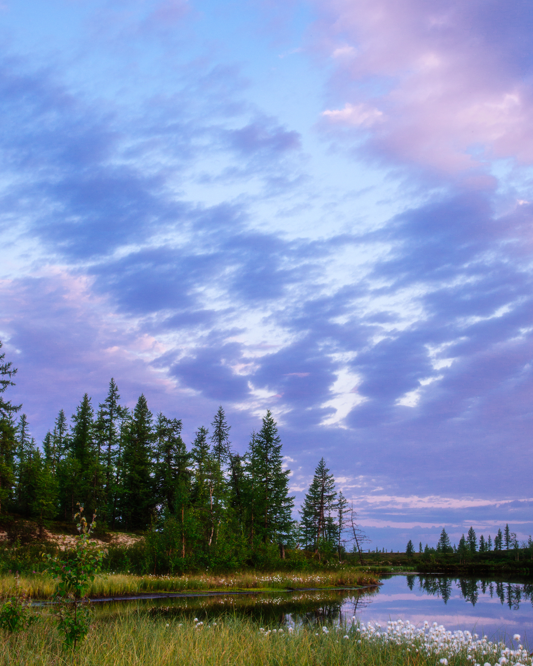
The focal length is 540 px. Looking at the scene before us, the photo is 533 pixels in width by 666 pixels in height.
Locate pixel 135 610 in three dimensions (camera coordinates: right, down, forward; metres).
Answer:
(-4.90, 10.51, 19.66)

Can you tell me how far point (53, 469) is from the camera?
213 ft

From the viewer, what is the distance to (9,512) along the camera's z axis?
2077 inches

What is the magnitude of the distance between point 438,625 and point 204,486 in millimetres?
34886

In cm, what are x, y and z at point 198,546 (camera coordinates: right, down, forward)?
(-545, 1733, 4221)

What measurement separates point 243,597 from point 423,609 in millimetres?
10093

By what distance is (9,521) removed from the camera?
4925 cm

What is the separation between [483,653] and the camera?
10.2 m

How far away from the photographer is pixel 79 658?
25.9ft

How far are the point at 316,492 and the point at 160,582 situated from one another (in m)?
40.8

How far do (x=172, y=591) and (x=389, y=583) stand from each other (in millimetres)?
31509

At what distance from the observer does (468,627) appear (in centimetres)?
1901

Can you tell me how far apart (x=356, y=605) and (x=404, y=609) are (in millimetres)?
3396

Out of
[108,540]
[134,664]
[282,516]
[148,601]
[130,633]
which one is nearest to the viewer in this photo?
[134,664]

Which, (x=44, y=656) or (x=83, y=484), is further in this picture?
(x=83, y=484)

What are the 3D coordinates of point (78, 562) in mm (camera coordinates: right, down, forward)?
(-3309, 4100, 9367)

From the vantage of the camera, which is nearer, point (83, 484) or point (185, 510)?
point (185, 510)

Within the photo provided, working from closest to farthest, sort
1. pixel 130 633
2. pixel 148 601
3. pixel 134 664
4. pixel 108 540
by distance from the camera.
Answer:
pixel 134 664
pixel 130 633
pixel 148 601
pixel 108 540

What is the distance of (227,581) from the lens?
3581 centimetres

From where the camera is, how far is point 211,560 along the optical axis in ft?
134

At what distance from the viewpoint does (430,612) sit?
25.9m

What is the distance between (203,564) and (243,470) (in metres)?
25.7

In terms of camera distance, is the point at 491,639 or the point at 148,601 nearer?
the point at 491,639
